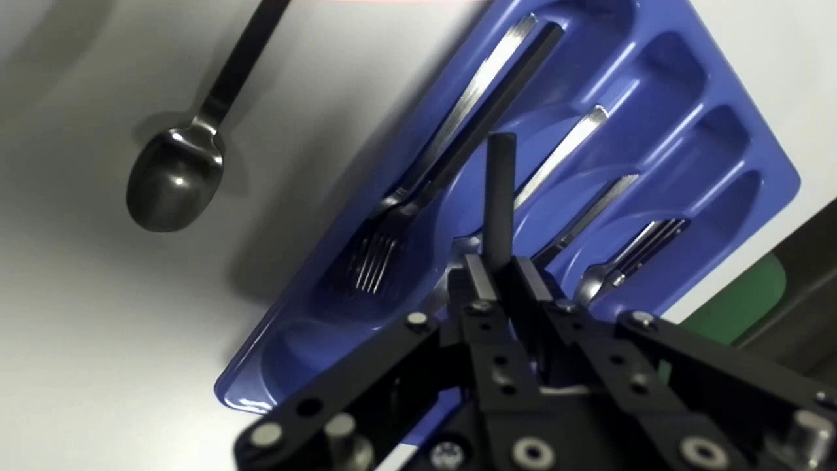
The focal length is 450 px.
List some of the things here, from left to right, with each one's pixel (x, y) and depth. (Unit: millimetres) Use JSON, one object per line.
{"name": "small metal spoon", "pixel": [179, 171], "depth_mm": 228}
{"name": "metal fork", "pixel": [371, 256], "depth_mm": 294}
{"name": "metal fork", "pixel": [597, 279], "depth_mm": 370}
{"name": "blue cutlery tray", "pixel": [681, 120], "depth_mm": 260}
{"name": "green object", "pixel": [751, 296], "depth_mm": 442}

